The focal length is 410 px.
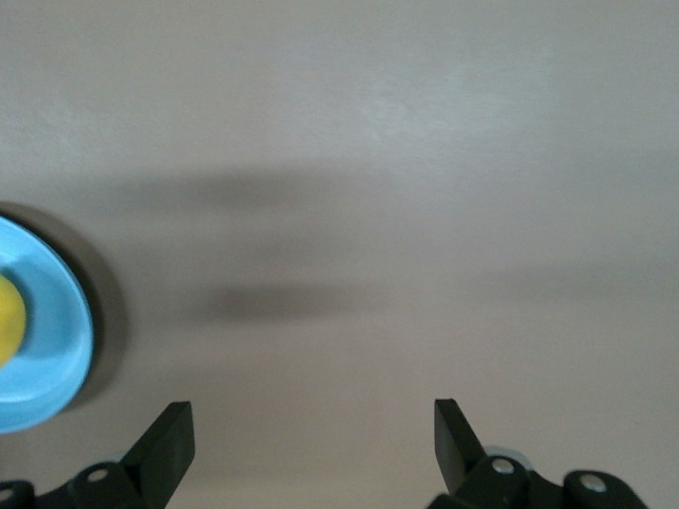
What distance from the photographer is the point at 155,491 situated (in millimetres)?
118

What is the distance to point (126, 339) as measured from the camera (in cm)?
36.4

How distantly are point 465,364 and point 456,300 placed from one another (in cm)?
6.2

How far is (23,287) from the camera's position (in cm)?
34.6

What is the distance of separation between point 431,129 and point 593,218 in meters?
0.156

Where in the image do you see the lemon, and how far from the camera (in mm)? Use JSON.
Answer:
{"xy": [9, 318], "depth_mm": 327}

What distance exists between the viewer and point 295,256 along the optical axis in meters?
0.345

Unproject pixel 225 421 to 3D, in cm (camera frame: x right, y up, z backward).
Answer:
(-10.9, -15.5, -38.3)

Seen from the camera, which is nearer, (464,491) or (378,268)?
(464,491)

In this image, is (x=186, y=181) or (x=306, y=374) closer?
(x=186, y=181)

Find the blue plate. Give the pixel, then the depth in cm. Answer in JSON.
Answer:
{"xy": [42, 329], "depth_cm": 35.4}

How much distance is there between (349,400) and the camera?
378mm

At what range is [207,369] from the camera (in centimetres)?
37.1

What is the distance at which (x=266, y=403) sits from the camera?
37.9cm

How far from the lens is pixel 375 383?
0.374 meters

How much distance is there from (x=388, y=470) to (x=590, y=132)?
35.0cm

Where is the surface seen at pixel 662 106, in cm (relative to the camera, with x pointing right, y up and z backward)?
(25.0, 11.7, -31.7)

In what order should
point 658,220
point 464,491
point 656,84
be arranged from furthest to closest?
point 658,220 → point 656,84 → point 464,491

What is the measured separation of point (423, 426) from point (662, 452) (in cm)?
23.3
